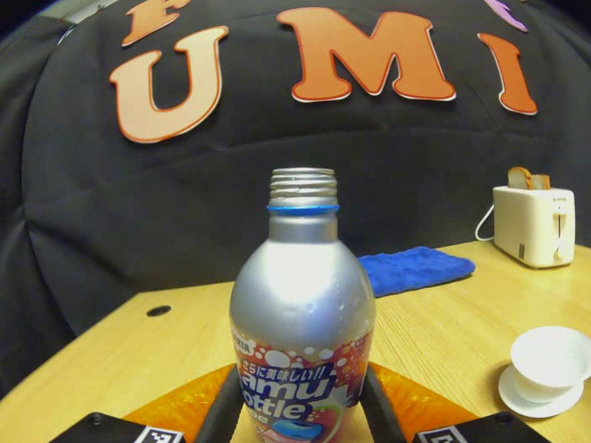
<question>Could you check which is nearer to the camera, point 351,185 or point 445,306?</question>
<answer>Point 445,306 is nearer.</answer>
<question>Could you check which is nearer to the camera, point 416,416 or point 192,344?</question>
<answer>Point 416,416 is nearer.</answer>
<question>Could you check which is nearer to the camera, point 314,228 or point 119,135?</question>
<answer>Point 314,228 is nearer.</answer>
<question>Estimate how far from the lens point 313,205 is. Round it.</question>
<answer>It's 10 cm away.</answer>
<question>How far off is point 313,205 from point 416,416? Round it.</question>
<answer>About 10 cm, straight-line.</answer>
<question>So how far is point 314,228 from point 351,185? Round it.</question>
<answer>Roughly 46 cm in a straight line.</answer>
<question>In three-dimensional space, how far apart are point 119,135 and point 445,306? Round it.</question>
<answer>Approximately 72 cm.</answer>
